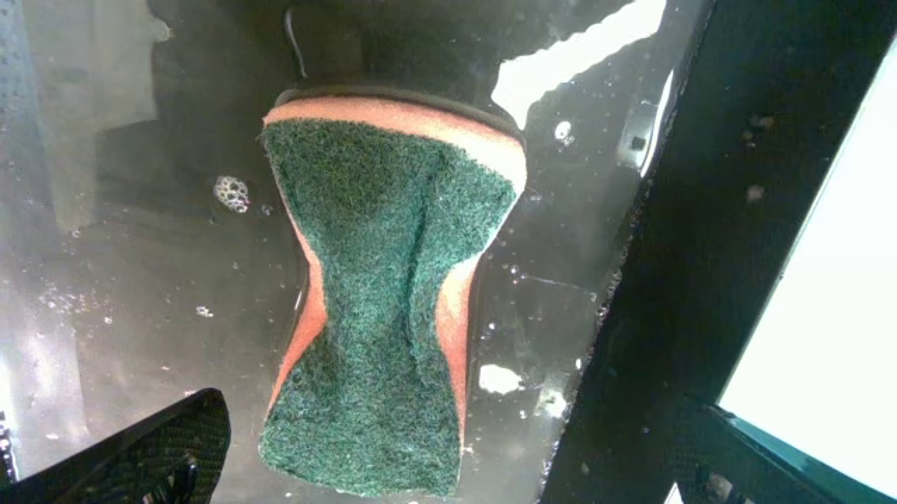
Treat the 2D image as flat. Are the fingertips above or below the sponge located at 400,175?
below
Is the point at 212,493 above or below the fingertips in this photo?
below
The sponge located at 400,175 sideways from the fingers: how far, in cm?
0.8 left
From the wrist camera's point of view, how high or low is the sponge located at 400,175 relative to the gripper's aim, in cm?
4.8 up
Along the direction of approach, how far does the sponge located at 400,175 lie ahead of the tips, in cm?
1.1
